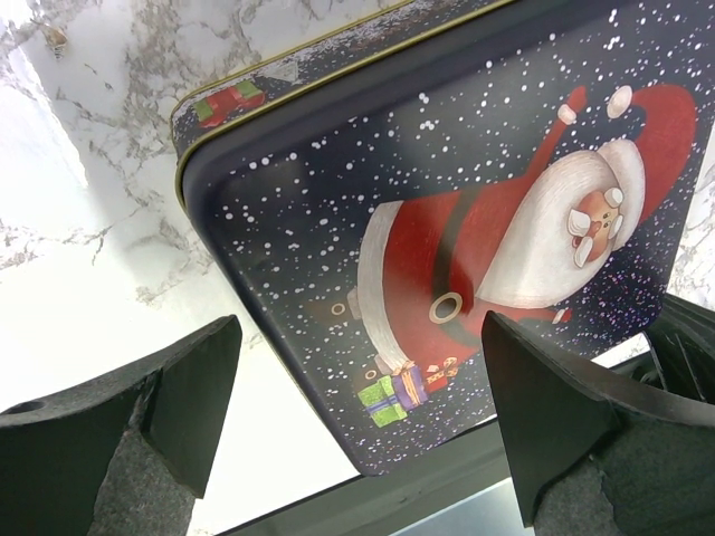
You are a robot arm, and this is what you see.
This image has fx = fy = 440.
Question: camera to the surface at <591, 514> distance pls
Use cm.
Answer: 7.9

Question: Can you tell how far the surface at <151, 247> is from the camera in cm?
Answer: 16.1

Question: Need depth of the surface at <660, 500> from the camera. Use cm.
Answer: 6.2

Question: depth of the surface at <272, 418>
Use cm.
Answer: 24.4

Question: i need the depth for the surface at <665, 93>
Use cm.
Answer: 12.9

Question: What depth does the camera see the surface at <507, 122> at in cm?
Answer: 11.3

